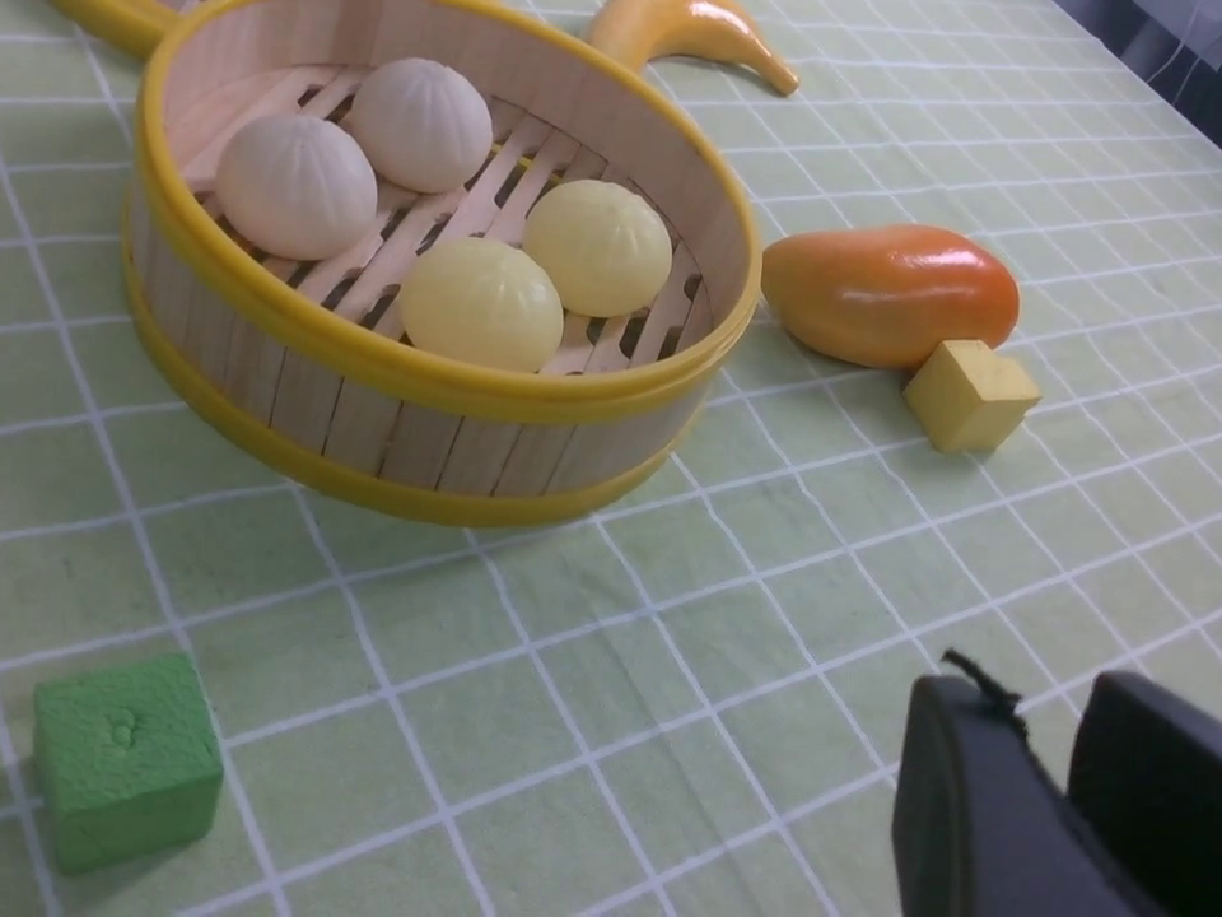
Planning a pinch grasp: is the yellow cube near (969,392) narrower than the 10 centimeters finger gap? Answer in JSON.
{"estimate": true}

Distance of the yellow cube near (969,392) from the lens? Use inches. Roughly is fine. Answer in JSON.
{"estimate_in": 19}

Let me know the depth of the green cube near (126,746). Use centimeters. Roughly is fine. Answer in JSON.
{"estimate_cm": 26}

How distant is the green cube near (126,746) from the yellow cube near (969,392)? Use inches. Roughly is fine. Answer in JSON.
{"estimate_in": 14}

